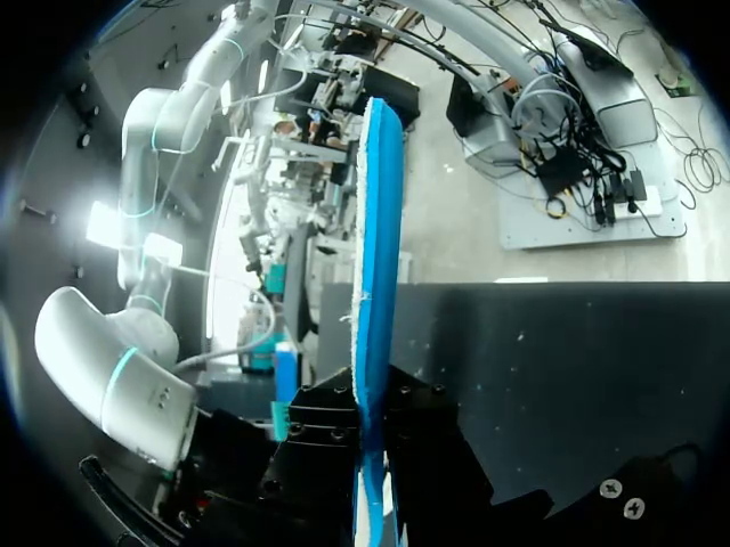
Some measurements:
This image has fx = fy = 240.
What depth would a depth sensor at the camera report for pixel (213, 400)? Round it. I'd say 5 feet.
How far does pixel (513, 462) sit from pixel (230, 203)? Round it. 18 feet
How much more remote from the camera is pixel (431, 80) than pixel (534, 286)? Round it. By about 5 feet.
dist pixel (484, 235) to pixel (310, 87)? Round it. Somewhere around 6 feet.
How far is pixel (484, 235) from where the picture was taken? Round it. It's about 4 feet away.
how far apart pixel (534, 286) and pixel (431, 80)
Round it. ~7 feet
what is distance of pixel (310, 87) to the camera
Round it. 5 feet or so.
